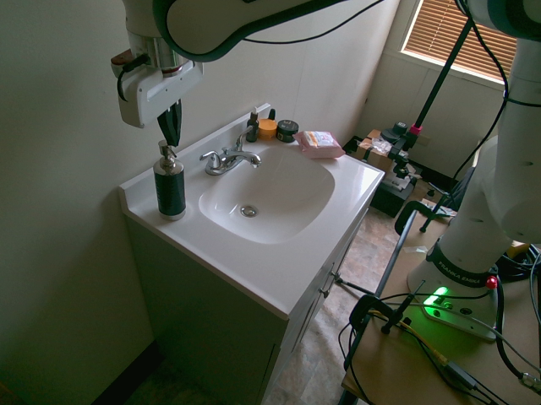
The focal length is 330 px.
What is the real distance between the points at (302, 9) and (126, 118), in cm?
31.2
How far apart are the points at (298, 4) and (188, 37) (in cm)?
13.4
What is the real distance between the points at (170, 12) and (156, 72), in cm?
15.8
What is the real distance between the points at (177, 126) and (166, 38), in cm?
24.9
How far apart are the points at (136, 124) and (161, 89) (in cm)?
7.3
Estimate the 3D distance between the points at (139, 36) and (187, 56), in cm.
12.5
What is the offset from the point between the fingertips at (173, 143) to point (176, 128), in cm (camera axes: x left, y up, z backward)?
-1.3, 2.3, 2.9
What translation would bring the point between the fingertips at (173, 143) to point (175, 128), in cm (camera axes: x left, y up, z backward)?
-1.3, 2.2, 3.3
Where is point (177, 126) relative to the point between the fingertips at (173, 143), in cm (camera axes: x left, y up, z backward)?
-1.5, 2.6, 2.9
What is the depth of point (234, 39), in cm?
40.5
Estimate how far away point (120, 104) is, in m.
0.512
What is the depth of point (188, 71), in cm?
59.9
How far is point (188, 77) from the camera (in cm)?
60.7
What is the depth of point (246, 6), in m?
0.379
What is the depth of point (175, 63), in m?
0.521
